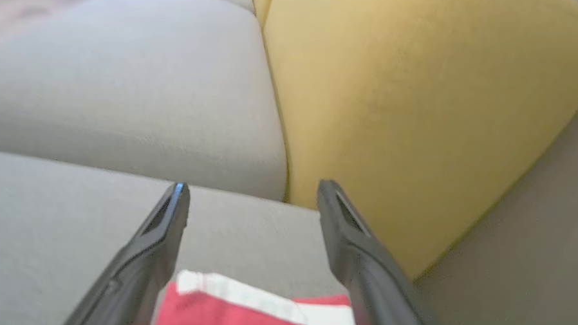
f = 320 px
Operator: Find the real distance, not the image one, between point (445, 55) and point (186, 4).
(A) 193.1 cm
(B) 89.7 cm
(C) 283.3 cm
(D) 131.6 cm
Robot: (B) 89.7 cm
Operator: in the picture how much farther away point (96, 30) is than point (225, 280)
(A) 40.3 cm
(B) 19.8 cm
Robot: (A) 40.3 cm
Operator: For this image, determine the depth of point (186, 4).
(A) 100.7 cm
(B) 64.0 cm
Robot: (A) 100.7 cm
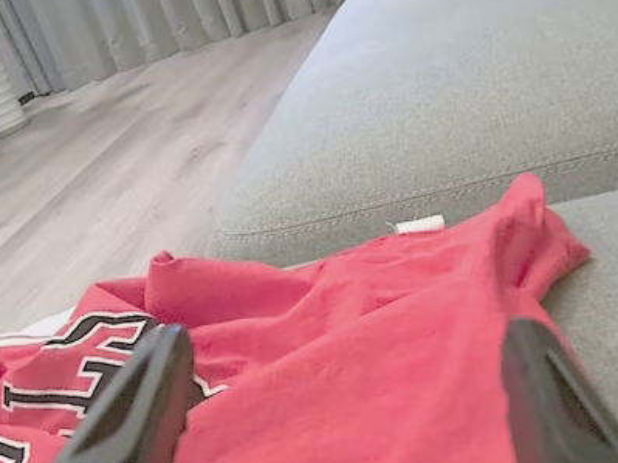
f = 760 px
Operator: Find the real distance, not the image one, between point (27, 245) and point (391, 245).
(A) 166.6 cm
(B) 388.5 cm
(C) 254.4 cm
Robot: (A) 166.6 cm
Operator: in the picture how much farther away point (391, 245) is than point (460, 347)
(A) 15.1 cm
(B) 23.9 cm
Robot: (A) 15.1 cm
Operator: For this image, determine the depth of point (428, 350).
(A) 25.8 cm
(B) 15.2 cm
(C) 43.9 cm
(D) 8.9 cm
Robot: (A) 25.8 cm
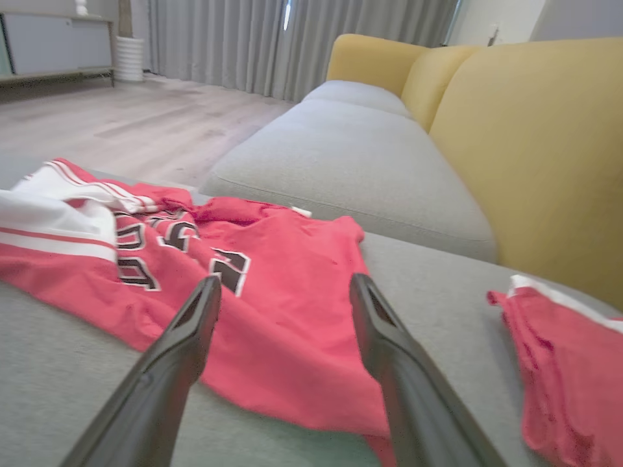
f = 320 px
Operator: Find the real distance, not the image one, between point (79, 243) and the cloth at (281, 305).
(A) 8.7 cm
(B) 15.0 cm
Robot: (B) 15.0 cm
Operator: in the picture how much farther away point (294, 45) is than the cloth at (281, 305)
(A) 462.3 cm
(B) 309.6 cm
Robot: (B) 309.6 cm
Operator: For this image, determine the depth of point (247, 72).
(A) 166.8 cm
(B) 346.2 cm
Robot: (B) 346.2 cm
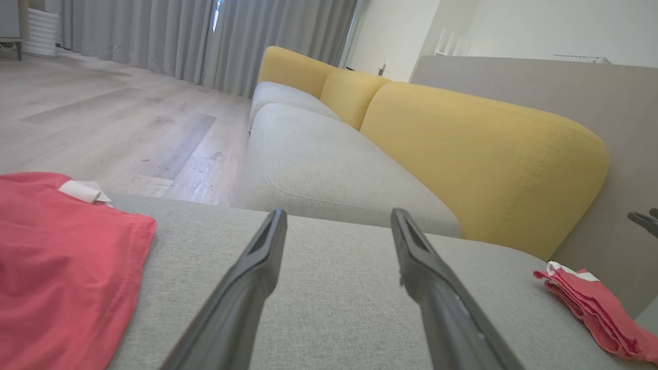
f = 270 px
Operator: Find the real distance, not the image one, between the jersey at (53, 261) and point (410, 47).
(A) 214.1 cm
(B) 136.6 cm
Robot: (A) 214.1 cm
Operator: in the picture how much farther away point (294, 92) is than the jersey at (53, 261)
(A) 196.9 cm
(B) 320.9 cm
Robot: (A) 196.9 cm
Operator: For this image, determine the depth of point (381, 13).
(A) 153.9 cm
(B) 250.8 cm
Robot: (B) 250.8 cm
